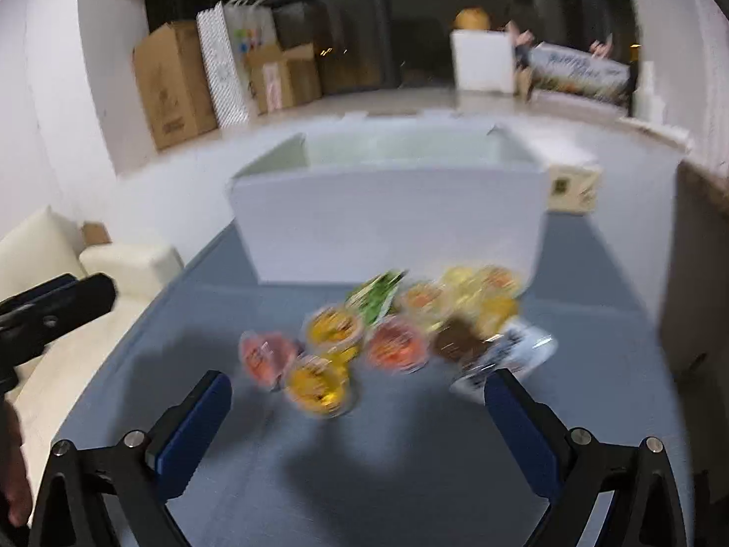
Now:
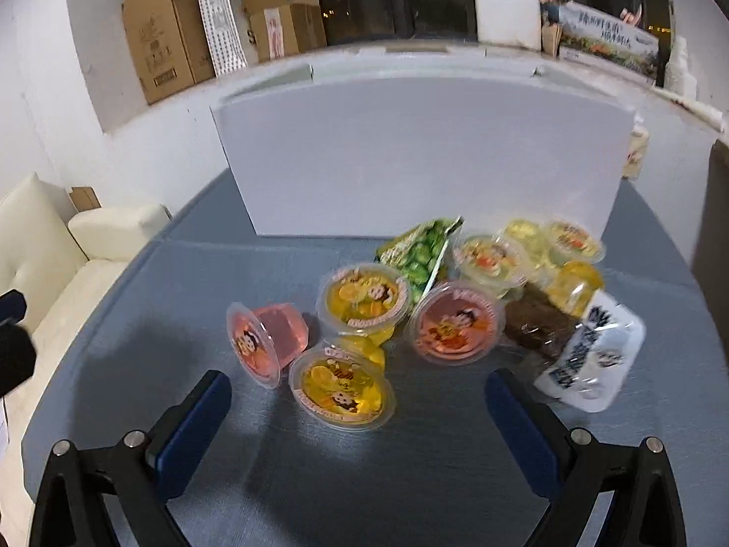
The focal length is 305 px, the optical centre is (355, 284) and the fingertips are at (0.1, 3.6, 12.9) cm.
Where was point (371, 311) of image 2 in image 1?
[338, 336]
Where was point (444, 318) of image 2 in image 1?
[388, 341]
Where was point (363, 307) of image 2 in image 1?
[332, 334]
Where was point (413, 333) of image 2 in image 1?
[367, 351]
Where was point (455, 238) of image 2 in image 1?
[403, 284]
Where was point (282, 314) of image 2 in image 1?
[278, 339]
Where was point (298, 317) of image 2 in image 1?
[289, 342]
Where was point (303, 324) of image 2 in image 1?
[292, 346]
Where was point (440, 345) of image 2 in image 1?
[387, 360]
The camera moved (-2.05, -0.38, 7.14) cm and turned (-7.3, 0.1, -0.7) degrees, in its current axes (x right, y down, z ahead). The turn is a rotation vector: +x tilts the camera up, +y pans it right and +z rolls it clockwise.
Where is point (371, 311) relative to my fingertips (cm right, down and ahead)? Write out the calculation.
Match in image 1: (338, 336)
Lens distortion: small
Corrected for the turn = (338, 336) rotated by (7.3, -0.1, 0.7) degrees = (337, 296)
Parallax in x = 337 − 371 = -34 px
Pixels from centre = 337 − 355 = -18 px
Depth = (focal length × move right − pixels from centre × move ahead) / parallax = (305 × (-2.05) − (-18) × 7.14) / (-34) = (-625.25 − (-128.52)) / (-34) = -496.73 / (-34) = 14.6 cm
Right of the camera = (x − centre x) × depth / focal length = (371 − 355) × 14.6 / 305 = 0.8 cm
Down from the camera = (y − centre y) × depth / focal length = (311 − 284) × 14.6 / 305 = 1.3 cm
From the fingertips = (right, down, depth) − fingertips = (0.8, 1.3, 14.6) − (0.1, 3.6, 12.9) = (0.7, -2.3, 1.7) cm
Between the fingers? no
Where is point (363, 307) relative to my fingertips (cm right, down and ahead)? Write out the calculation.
Match in image 1: (332, 334)
Lens distortion: small
Corrected for the turn = (332, 334) rotated by (7.3, -0.1, 0.7) degrees = (331, 294)
Parallax in x = 331 − 363 = -32 px
Pixels from centre = 331 − 355 = -24 px
Depth = (focal length × move right − pixels from centre × move ahead) / parallax = (305 × (-2.05) − (-24) × 7.14) / (-32) = (-625.25 − (-171.36)) / (-32) = -453.89 / (-32) = 14.2 cm
Right of the camera = (x − centre x) × depth / focal length = (363 − 355) × 14.2 / 305 = 0.4 cm
Down from the camera = (y − centre y) × depth / focal length = (307 − 284) × 14.2 / 305 = 1.1 cm
From the fingertips = (right, down, depth) − fingertips = (0.4, 1.1, 14.2) − (0.1, 3.6, 12.9) = (0.3, -2.5, 1.3) cm
Between the fingers? no
